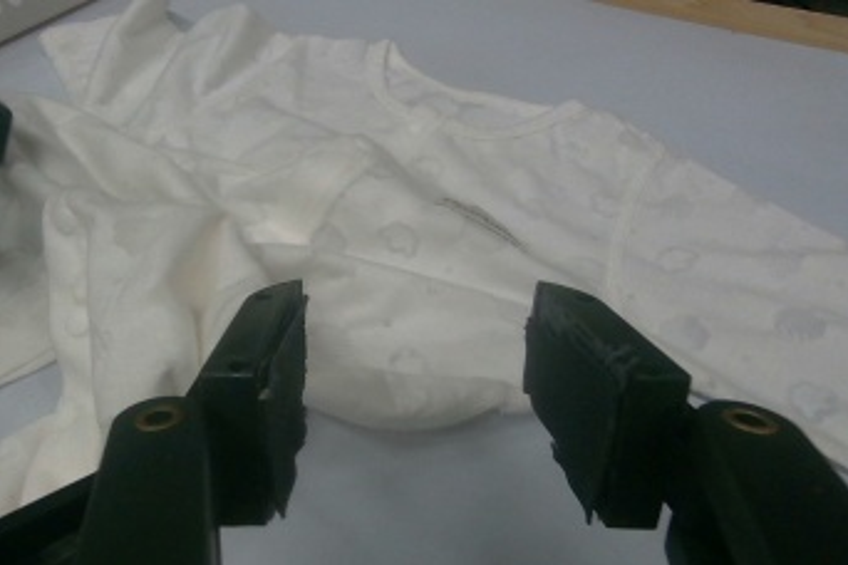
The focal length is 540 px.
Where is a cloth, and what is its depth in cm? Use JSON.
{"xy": [256, 157], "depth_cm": 25.5}
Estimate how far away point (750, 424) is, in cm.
6.7
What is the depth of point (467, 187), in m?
0.246
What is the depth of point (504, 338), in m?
0.192
